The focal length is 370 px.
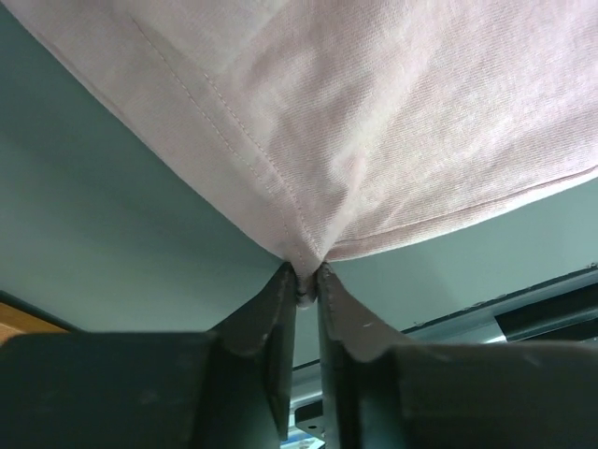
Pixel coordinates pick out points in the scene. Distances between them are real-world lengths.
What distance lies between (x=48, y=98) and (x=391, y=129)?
0.099m

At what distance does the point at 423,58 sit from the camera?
3.86 inches

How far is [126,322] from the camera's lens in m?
0.177

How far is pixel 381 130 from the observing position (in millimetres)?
112

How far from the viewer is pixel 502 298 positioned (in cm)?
18.3

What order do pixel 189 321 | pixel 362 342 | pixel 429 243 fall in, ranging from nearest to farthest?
pixel 362 342 < pixel 429 243 < pixel 189 321

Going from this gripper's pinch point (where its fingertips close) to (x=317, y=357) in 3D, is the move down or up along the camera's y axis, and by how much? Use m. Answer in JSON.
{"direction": "down", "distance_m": 0.059}

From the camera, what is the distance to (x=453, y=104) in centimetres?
10.8

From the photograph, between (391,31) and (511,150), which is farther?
(511,150)

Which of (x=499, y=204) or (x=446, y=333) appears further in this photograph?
(x=446, y=333)

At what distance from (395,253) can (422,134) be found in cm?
5.7

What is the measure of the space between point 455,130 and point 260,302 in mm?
79

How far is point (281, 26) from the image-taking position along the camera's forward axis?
0.091 m

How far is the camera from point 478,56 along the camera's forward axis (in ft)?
0.322

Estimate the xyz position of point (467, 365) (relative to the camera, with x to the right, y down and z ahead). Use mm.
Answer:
(15, 12, 32)

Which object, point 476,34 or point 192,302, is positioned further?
point 192,302

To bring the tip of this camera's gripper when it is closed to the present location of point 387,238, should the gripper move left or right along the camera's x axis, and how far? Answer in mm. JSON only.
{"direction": "right", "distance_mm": 31}

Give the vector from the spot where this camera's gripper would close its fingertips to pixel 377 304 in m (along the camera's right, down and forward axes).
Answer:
(0.035, 0.020, 0.030)

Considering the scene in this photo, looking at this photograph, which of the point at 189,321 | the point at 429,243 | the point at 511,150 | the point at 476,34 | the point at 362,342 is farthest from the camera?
the point at 189,321

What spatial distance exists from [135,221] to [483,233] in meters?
0.136

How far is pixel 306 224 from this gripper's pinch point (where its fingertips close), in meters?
0.027

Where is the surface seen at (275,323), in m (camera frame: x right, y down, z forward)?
(-0.007, 0.023, 0.085)

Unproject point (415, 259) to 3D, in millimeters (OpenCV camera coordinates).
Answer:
(48, 15, 157)

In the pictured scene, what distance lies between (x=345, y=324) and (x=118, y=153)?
0.284ft

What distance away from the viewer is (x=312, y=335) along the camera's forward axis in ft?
0.642

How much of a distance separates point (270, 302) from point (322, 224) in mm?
41

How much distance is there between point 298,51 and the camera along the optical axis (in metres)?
0.095
